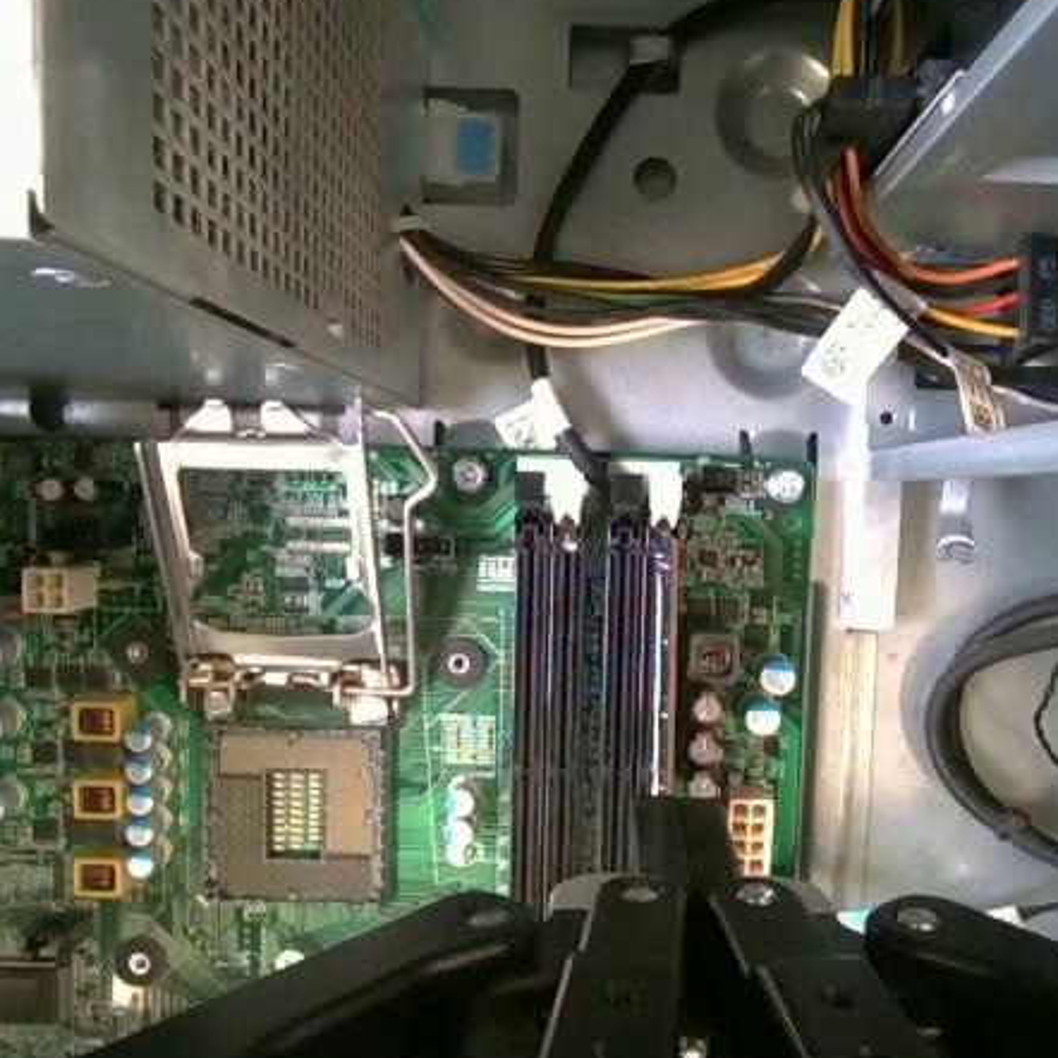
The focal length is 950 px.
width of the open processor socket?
Roughly 4 centimetres.
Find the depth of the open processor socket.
Roughly 22 centimetres.
